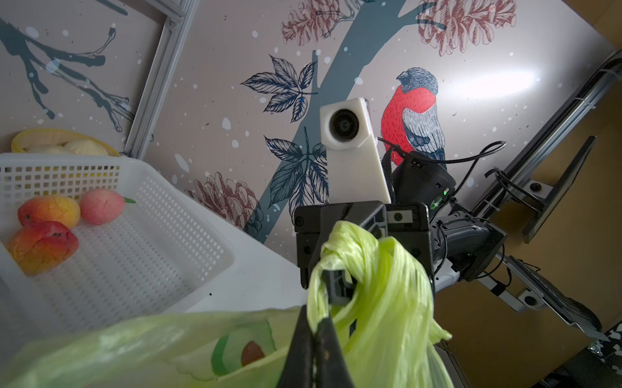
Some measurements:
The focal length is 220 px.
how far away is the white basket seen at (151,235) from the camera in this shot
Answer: Its depth is about 483 millimeters.
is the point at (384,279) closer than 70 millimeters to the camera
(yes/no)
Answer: No
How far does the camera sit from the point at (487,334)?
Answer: Approximately 841 millimeters.
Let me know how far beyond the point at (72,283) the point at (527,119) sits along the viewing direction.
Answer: Approximately 268 millimeters.
